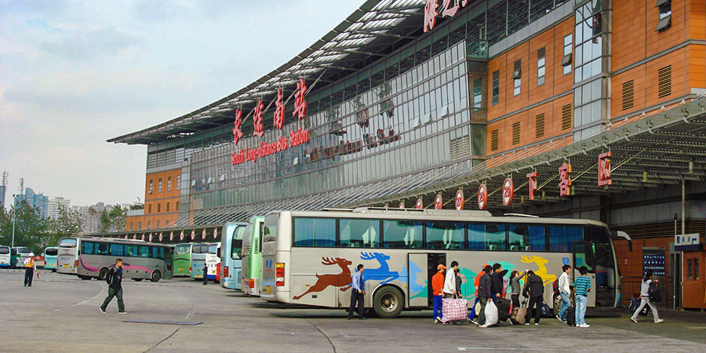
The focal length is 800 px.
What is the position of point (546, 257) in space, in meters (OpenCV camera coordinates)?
(6.22, 2.61, 25.70)

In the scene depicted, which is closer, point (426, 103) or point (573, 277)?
point (573, 277)

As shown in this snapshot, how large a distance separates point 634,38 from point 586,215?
8.74 meters

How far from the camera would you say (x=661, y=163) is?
91.6 feet

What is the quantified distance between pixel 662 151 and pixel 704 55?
725cm

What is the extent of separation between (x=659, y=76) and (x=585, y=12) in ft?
20.9

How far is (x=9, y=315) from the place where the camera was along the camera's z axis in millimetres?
20297

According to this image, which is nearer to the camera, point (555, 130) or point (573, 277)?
point (573, 277)

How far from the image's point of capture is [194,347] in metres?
14.4

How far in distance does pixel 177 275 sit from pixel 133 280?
7410 mm

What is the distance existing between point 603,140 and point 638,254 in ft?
39.0

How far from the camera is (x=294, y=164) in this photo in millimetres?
77625

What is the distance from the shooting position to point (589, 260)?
26.3 m

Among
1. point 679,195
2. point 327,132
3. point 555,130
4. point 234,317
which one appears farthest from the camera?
point 327,132

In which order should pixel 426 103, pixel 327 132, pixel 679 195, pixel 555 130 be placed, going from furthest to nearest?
1. pixel 327 132
2. pixel 426 103
3. pixel 555 130
4. pixel 679 195

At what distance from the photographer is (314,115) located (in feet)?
242

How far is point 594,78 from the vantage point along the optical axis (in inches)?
1426

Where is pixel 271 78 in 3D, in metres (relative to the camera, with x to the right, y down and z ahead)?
(-6.90, -8.30, 67.88)

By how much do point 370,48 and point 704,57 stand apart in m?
33.0

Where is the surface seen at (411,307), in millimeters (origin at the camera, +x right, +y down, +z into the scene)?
(1822, 4096, 24906)

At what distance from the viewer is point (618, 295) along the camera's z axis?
26766 mm

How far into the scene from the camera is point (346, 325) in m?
21.0

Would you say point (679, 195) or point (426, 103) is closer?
point (679, 195)
